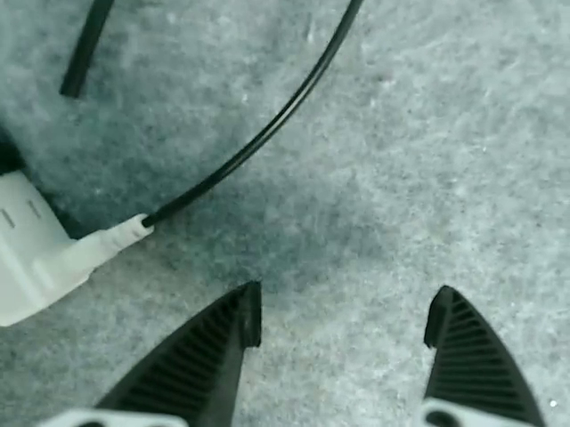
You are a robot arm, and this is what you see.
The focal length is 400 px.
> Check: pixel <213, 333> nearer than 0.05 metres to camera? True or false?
False.
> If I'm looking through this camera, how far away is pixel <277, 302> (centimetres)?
15.2 centimetres.
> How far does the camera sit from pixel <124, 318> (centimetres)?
15.2 centimetres.
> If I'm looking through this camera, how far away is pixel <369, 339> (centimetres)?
15.3 centimetres.
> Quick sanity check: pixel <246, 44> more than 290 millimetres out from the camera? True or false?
False.
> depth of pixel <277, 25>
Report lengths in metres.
0.148 metres.
